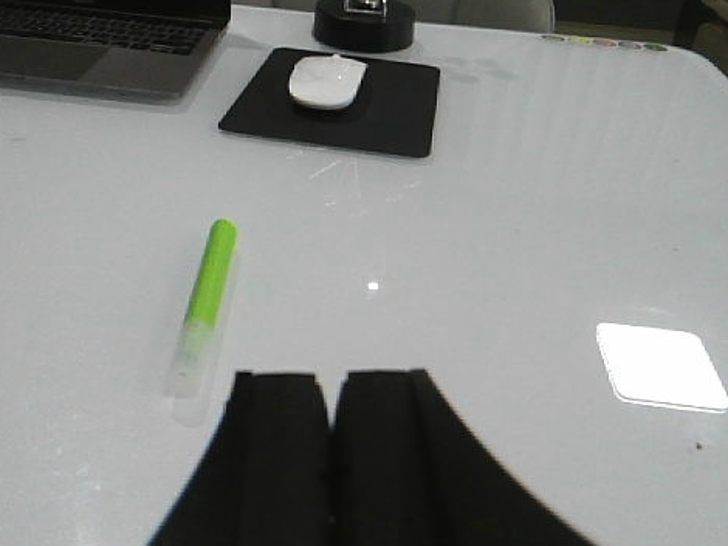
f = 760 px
farther from camera: the spot at pixel (62, 85) or the spot at pixel (168, 34)? -> The spot at pixel (168, 34).
300 mm: is the spot at pixel (135, 302) farther than that from the camera? Answer yes or no. -> Yes.
Which is nearer in depth, the spot at pixel (380, 23) or the spot at pixel (443, 444)? -> The spot at pixel (443, 444).
Where along the depth axis is the spot at pixel (405, 174), counting from the camera (mm)? -> 543 mm.
Has the spot at pixel (270, 390) got more than 300 mm of space between it and the camera? Answer yes or no. -> No.
Quick check: how far is the spot at pixel (168, 34) from the spot at pixel (380, 23) (mm)? -> 208 mm.
